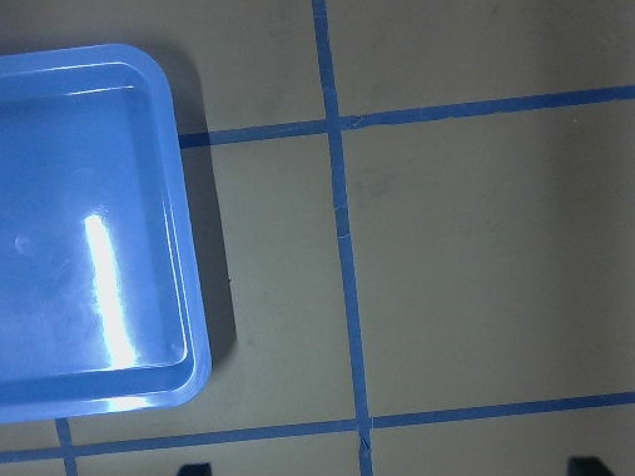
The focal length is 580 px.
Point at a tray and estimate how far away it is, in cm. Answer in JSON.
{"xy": [72, 311], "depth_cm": 46.1}
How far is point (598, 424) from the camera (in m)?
0.48
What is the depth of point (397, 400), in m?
0.47
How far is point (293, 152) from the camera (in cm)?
44.0
